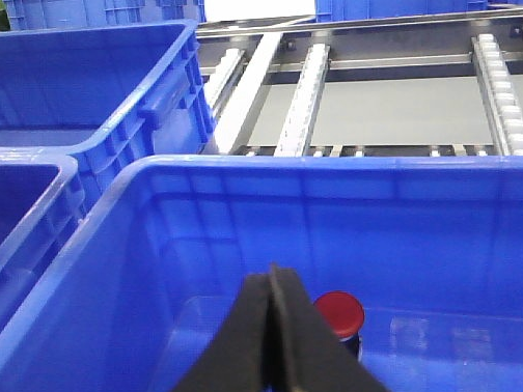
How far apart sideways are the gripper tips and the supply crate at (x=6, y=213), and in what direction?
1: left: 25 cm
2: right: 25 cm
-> 1: left: 25 cm
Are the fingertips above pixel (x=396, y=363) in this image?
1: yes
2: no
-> 1: yes
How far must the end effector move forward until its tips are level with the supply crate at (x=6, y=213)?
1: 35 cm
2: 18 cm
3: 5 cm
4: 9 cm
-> 1: 35 cm
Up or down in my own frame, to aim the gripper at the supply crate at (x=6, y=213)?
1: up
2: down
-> 2: down
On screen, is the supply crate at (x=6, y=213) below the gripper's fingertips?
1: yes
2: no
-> 2: no
